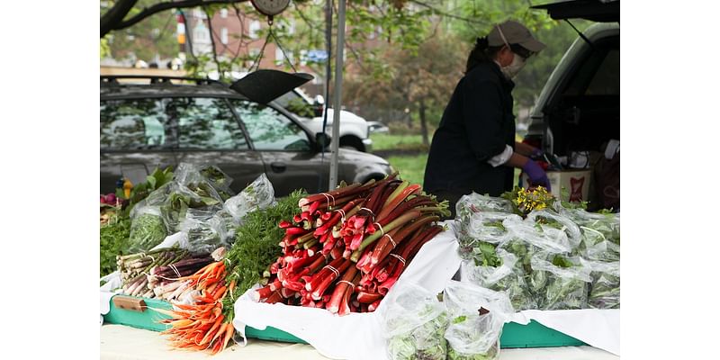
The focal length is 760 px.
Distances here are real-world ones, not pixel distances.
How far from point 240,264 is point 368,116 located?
17560mm

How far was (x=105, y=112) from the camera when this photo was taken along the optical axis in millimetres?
7238

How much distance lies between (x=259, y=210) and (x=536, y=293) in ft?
3.96

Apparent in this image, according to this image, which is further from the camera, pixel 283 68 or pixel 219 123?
pixel 283 68

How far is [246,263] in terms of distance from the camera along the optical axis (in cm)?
314

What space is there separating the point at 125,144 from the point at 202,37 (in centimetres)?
2548

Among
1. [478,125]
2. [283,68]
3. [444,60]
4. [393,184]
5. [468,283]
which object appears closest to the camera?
[468,283]

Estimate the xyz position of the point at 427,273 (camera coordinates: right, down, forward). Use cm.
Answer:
(28, 38, 310)

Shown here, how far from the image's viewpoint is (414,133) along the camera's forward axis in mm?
20156

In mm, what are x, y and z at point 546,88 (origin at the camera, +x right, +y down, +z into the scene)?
(1676, -820, 6805)

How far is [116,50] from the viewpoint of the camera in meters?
22.1

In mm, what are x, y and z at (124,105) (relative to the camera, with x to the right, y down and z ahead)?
(-2262, -714, 7289)

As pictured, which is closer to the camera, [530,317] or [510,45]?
[530,317]

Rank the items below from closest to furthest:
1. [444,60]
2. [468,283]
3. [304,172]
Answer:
[468,283]
[304,172]
[444,60]

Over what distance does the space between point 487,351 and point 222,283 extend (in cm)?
123

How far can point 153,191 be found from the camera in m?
4.45

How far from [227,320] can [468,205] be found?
119 cm

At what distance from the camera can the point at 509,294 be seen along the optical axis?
2.90 metres

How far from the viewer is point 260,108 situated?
7816 millimetres

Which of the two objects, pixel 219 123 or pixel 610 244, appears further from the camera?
pixel 219 123

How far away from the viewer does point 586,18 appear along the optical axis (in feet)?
17.8

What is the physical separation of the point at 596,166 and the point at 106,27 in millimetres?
4318

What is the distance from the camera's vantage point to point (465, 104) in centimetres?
462
